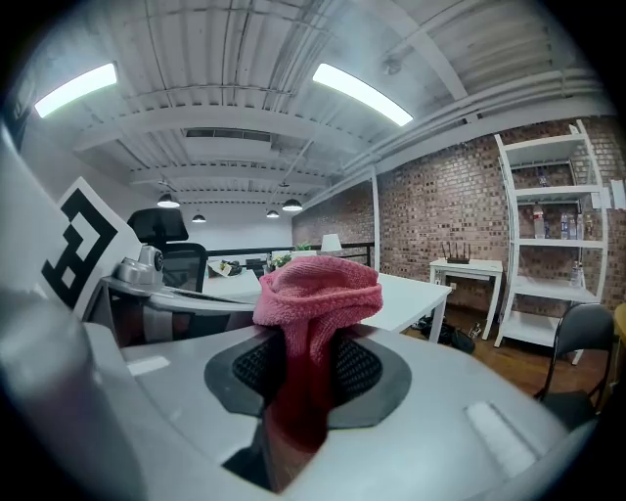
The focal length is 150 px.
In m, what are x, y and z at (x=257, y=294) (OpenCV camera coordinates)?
(-0.335, 0.280, 0.854)

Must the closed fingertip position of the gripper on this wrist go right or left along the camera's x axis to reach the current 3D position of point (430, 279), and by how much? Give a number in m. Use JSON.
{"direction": "right", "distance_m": 1.412}

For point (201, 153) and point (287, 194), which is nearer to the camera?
point (201, 153)

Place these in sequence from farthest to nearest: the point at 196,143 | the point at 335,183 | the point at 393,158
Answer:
1. the point at 335,183
2. the point at 393,158
3. the point at 196,143

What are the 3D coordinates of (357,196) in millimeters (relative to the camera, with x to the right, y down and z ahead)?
(1056, -1226, 3300)

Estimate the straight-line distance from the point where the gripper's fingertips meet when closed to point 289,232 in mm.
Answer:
5619

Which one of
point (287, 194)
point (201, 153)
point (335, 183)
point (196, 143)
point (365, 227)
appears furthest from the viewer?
point (287, 194)

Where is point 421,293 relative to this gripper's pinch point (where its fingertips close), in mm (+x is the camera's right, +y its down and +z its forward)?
(579, 184, 556)

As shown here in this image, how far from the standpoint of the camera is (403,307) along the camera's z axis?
21.19 inches

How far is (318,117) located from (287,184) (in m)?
1.785

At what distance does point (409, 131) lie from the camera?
1.621 m

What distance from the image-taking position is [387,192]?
2.546 metres

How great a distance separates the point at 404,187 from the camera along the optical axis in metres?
2.220

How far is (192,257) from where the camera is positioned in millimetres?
620

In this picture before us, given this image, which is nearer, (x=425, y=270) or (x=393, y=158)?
(x=425, y=270)

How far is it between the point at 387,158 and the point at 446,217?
1.579m

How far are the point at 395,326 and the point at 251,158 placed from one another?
10.181 feet

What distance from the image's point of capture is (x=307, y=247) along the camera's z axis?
3.996 ft

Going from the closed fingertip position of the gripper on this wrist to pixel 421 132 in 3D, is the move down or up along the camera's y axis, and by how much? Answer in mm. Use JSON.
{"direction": "up", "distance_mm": 1694}

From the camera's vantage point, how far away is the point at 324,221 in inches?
186.29

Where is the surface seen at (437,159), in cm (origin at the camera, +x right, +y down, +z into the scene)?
(186.3, -131.6, 161.8)

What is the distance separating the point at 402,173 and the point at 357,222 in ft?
4.780

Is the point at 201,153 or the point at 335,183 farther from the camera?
the point at 335,183

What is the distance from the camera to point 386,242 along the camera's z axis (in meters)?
2.669

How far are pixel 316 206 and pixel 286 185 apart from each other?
6.372 feet

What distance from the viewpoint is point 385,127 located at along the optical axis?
1.984m

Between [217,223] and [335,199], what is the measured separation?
4103 millimetres
